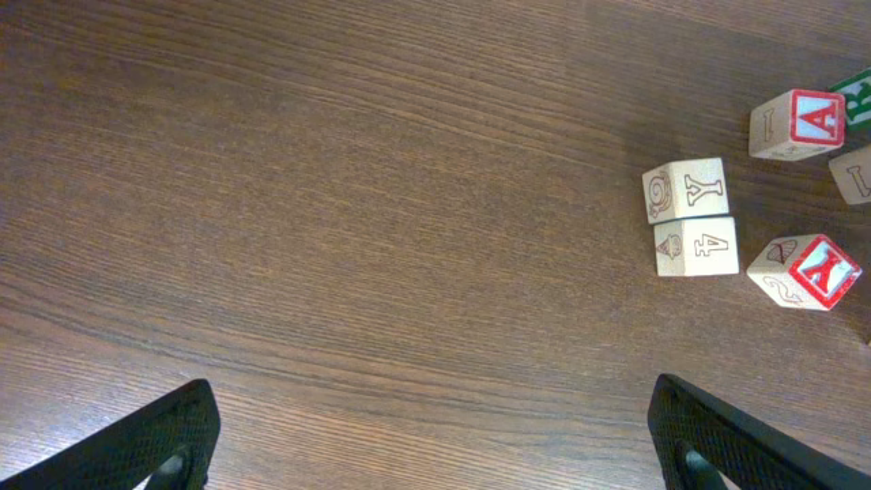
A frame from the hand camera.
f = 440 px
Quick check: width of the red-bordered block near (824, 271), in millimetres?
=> 31 millimeters
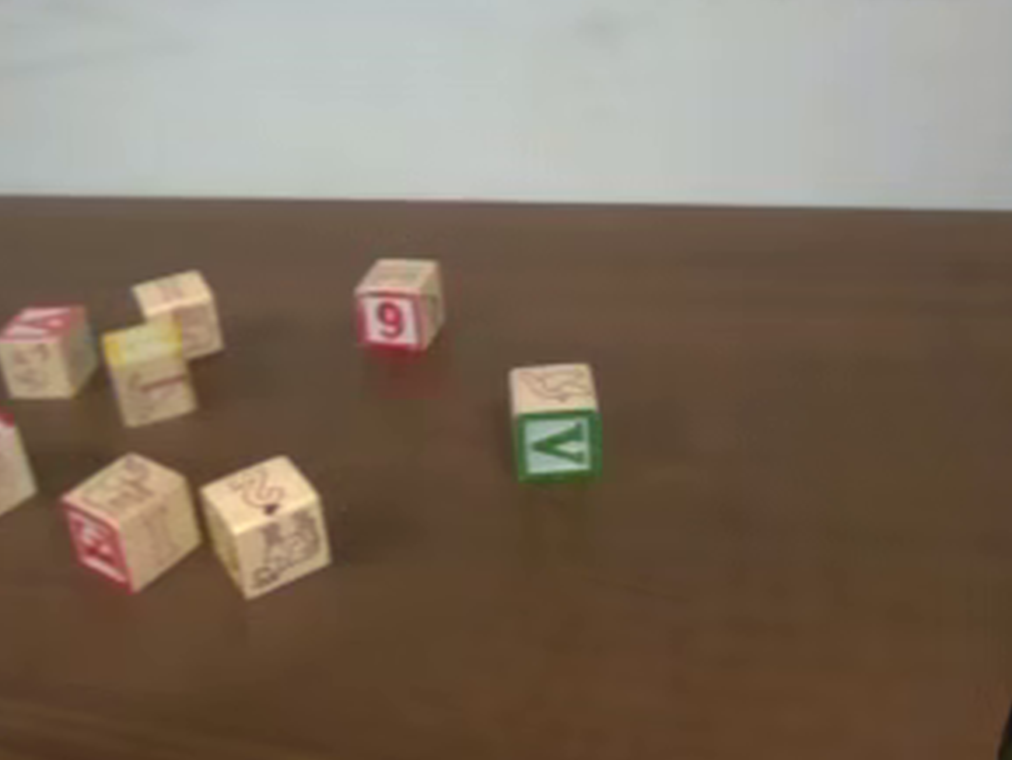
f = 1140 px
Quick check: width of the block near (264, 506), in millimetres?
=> 38 millimeters
